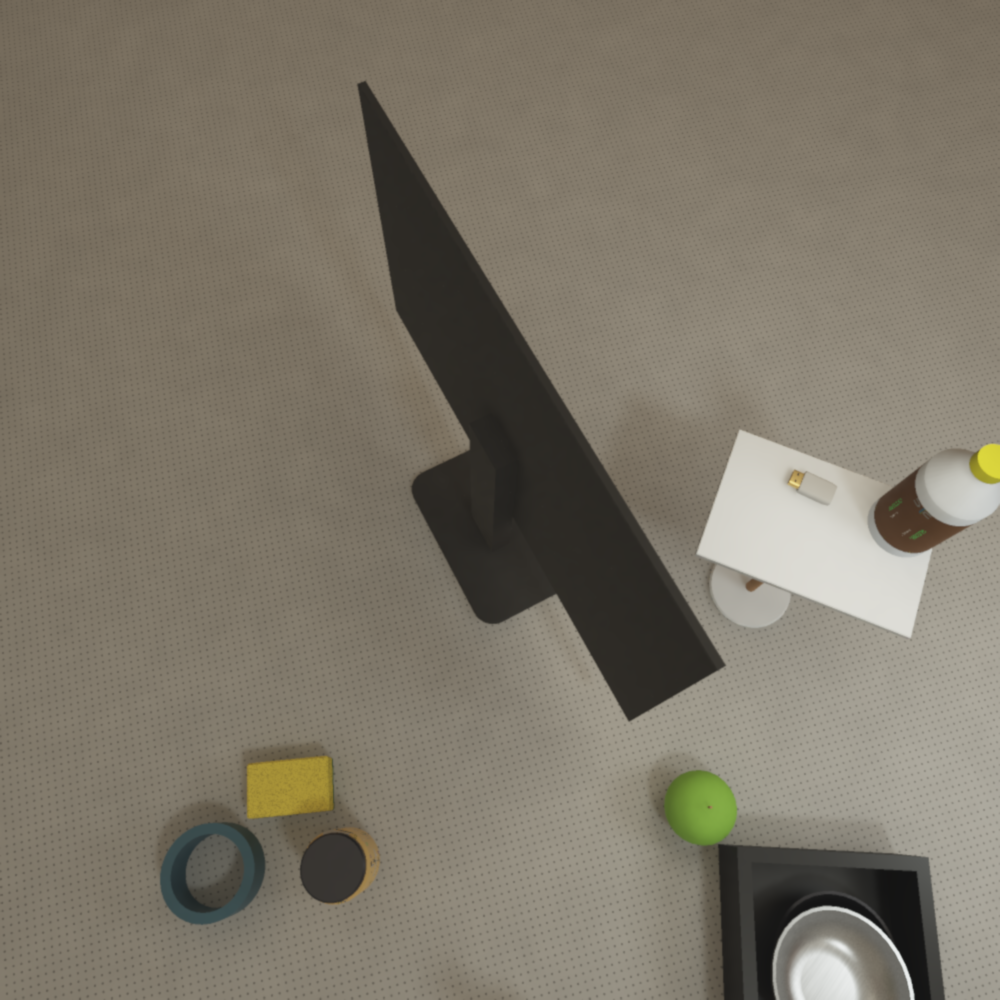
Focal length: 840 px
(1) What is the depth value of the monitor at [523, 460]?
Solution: 78.7 centimetres
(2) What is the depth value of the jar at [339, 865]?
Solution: 82.5 centimetres
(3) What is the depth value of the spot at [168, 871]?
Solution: 87.6 centimetres
